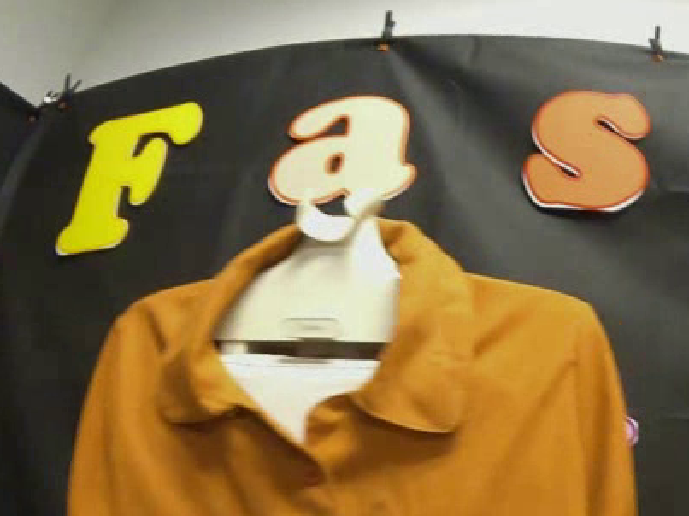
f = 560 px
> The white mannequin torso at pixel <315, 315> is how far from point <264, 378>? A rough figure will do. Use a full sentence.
Going straight from point <264, 378> to the white mannequin torso at pixel <315, 315> covers 61 mm.
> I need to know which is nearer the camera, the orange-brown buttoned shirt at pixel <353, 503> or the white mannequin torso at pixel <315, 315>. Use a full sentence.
In this photo, of the orange-brown buttoned shirt at pixel <353, 503> and the white mannequin torso at pixel <315, 315>, the one closer to the camera is the orange-brown buttoned shirt.
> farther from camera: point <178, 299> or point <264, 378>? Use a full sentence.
Of point <178, 299> and point <264, 378>, the one farther from the camera is point <178, 299>.
